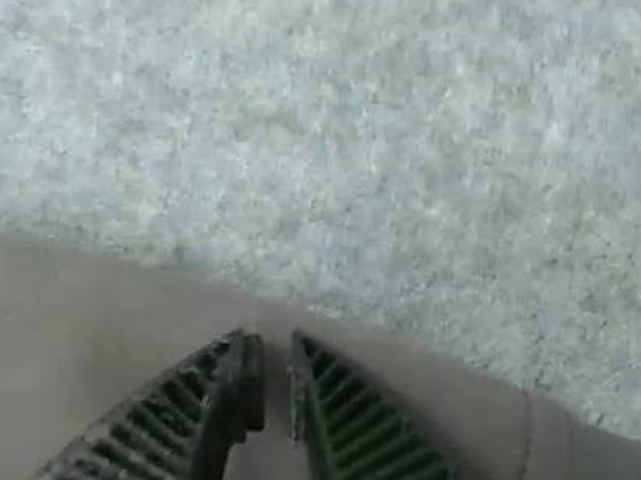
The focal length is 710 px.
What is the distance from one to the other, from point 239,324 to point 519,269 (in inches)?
2.28

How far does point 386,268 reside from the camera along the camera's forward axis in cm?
14.5

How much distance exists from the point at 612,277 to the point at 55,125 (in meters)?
0.116

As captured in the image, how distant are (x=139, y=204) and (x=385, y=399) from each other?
0.215 ft

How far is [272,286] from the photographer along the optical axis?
14.5cm

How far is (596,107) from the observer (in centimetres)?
14.4

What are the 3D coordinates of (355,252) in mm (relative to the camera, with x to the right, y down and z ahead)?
(7, 3, 145)

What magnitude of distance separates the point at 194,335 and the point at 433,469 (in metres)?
0.056

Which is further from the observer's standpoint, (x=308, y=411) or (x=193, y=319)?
(x=193, y=319)

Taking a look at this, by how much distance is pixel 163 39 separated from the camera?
14.0 centimetres

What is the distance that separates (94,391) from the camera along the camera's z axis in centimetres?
12.9

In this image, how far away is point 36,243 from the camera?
131mm

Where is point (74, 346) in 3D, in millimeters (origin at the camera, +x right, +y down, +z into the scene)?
(-46, 20, 130)

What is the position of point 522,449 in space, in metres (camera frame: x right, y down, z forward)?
(0.038, 0.040, 0.135)

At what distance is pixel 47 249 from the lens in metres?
0.132

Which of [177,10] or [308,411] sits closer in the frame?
[308,411]

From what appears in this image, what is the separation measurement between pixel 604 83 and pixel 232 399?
9.5cm

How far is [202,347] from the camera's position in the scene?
121 millimetres

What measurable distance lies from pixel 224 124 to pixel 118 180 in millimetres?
24

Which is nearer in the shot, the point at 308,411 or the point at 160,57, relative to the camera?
the point at 308,411

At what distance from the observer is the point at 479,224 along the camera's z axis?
0.145 meters
